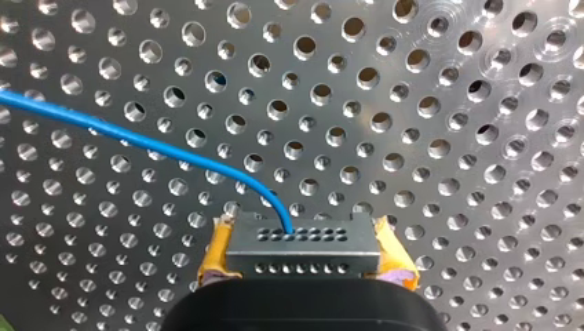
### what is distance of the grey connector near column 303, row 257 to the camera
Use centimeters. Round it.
It's about 11 cm away.

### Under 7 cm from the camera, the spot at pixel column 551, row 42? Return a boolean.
False

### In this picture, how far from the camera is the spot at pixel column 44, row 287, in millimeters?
Around 239 mm.

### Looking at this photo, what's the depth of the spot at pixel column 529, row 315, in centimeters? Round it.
I'd estimate 22 cm.

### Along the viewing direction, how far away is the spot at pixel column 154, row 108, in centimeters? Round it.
18 cm.

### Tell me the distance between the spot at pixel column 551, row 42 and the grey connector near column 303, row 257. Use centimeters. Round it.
Roughly 13 cm in a straight line.

